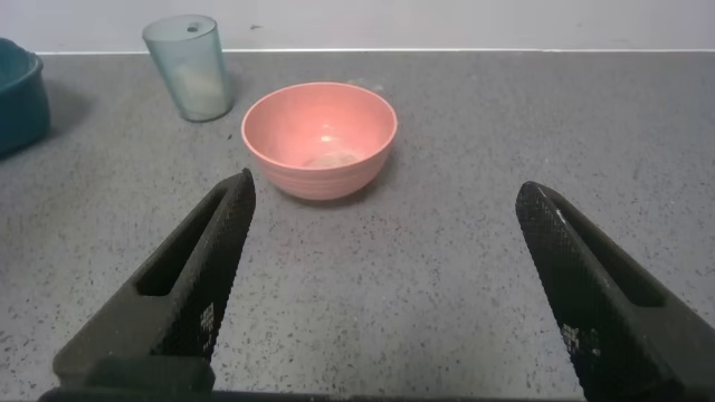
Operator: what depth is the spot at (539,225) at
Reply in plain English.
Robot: The z-distance from the camera to the spot at (539,225) is 11 centimeters.
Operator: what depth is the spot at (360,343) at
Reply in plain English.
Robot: The z-distance from the camera to the spot at (360,343) is 27 centimeters.
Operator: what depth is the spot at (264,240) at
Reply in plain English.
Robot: The z-distance from the camera to the spot at (264,240) is 34 centimeters.
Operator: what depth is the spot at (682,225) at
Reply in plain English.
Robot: The z-distance from the camera to the spot at (682,225) is 35 centimeters.
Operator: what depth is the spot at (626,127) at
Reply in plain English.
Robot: The z-distance from the camera to the spot at (626,127) is 47 centimeters.
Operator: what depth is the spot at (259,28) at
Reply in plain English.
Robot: The z-distance from the camera to the spot at (259,28) is 61 centimeters.
